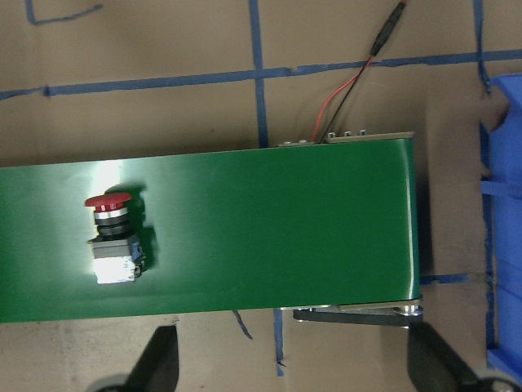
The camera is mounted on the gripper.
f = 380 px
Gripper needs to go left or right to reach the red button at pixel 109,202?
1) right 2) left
2
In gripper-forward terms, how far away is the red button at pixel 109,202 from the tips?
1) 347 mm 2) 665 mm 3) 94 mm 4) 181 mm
4
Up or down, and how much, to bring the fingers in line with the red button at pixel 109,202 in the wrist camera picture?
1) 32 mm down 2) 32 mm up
2
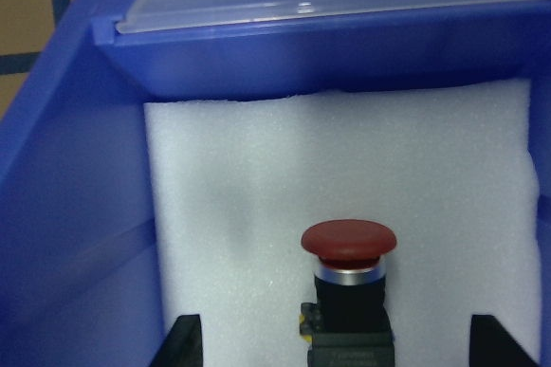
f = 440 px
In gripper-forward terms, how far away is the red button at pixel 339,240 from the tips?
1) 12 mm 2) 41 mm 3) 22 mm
1
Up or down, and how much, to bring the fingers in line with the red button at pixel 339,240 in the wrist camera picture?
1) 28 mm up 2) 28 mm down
1
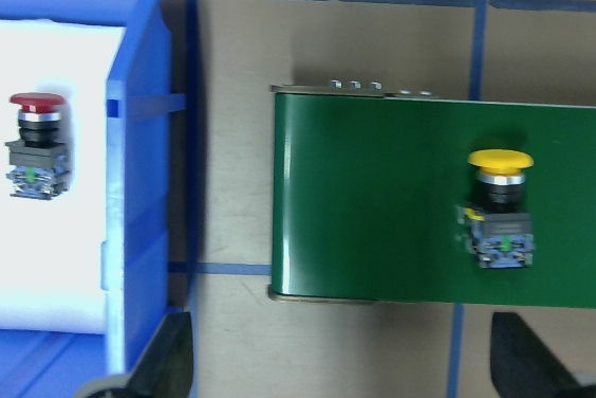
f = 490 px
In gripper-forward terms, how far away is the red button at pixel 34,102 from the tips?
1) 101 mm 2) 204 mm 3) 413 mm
2
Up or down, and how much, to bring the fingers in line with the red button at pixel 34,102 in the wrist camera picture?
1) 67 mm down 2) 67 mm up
2
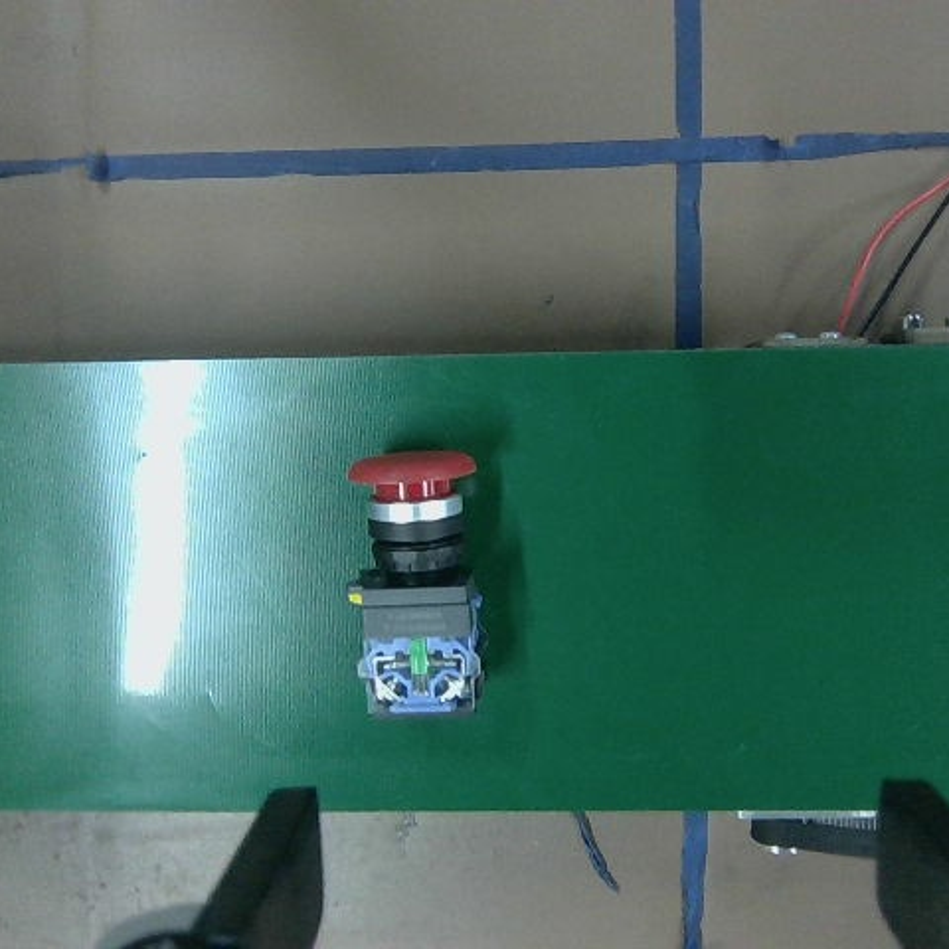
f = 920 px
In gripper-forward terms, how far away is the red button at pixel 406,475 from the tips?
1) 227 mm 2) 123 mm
2
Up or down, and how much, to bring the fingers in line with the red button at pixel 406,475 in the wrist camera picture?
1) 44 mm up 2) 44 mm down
1
